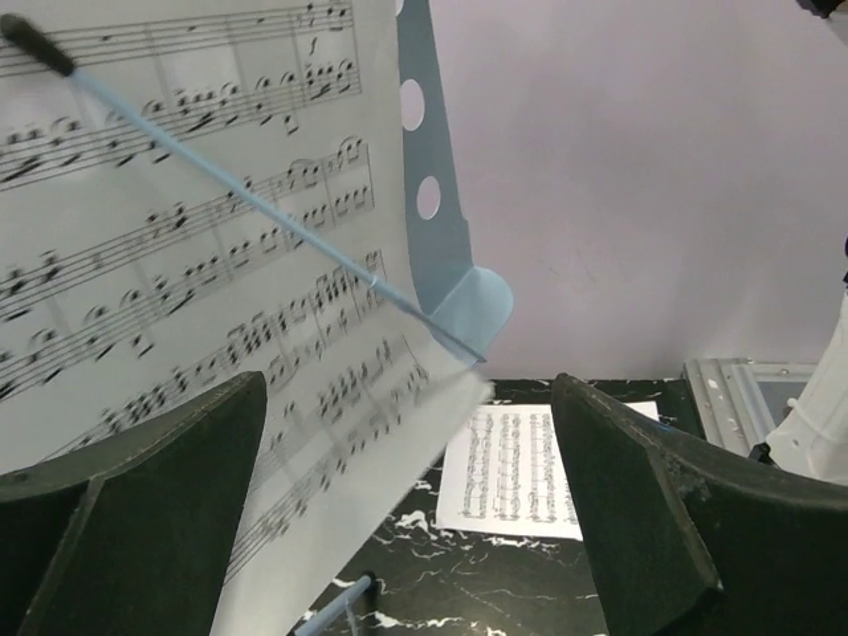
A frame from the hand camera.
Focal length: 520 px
**Would a gripper entering from the right border of the photo reach the sheet-music page at pixel column 149, row 288 sooner than one entering from the left border?**
No

**Cropping away the half of the image with the sheet-music page at pixel column 149, row 288, which half would be kept, right or left?**
Right

